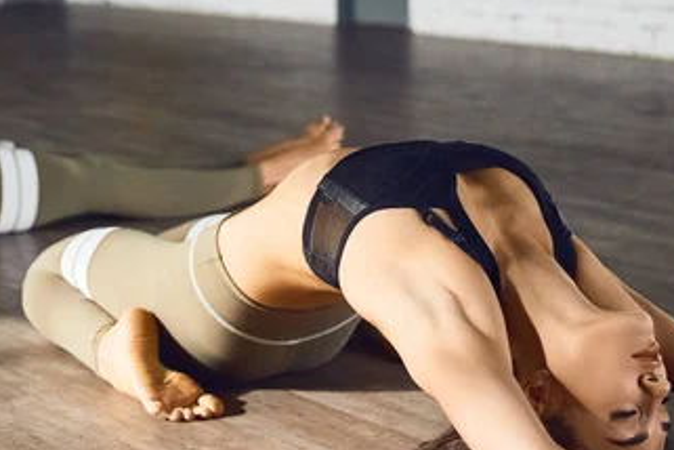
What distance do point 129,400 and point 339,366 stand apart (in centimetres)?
39

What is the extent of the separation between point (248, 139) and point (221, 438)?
2906 millimetres

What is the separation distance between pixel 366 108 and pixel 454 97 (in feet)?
1.57

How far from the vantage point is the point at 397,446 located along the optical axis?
98.6 inches

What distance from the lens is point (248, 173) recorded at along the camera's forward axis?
3943 mm

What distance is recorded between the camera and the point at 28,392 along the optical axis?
9.00 feet

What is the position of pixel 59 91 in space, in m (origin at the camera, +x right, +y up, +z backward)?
(-1.07, 0.52, -6.43)

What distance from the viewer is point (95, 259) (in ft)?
9.16

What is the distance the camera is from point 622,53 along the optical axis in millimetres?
7790

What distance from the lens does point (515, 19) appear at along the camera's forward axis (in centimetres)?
841

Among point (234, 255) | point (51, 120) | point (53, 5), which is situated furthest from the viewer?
point (53, 5)

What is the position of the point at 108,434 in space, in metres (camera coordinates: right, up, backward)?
(-0.35, -0.32, -2.53)

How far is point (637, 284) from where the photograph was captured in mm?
3483

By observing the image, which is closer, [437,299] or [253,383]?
[437,299]

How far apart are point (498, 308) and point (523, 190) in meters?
0.25

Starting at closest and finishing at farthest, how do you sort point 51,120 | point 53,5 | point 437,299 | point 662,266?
point 437,299
point 662,266
point 51,120
point 53,5

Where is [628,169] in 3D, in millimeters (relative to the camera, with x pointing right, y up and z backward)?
(817, 157, -4775)

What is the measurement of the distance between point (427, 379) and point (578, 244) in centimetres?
34

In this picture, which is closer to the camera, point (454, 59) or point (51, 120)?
point (51, 120)

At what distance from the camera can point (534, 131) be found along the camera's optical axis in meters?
5.47

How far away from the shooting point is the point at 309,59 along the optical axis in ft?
24.9

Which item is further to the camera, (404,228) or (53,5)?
(53,5)

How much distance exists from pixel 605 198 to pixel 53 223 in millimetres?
1415
